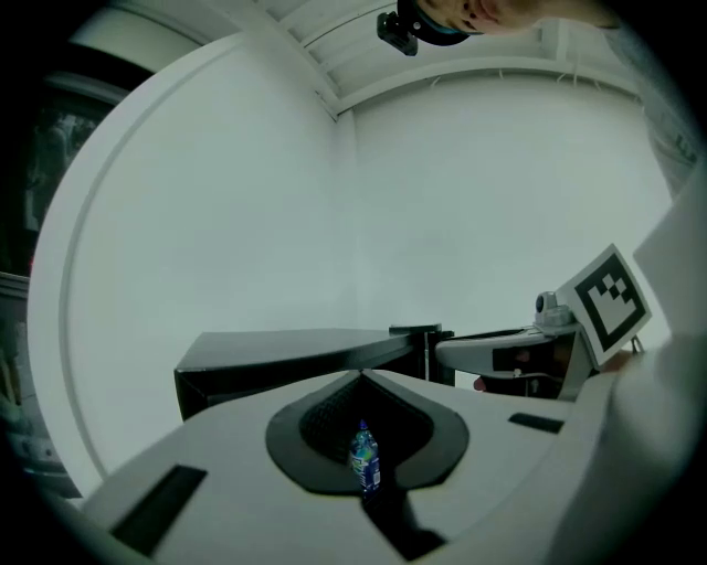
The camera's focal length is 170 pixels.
real distance the surface at (428, 376) to the surface at (458, 231)	61.9 centimetres
real distance the surface at (218, 310) to the surface at (379, 290)	61.1 centimetres
real distance the surface at (358, 156) to the surface at (497, 264)	99.3 centimetres
less depth (the surface at (497, 264) vs the surface at (428, 376))	the surface at (428, 376)
more distant of the surface at (218, 310) / the surface at (458, 231)	the surface at (458, 231)
the surface at (485, 301) distance to camera	56.8 centimetres
farther object (the surface at (379, 290) | the surface at (358, 156))	the surface at (358, 156)
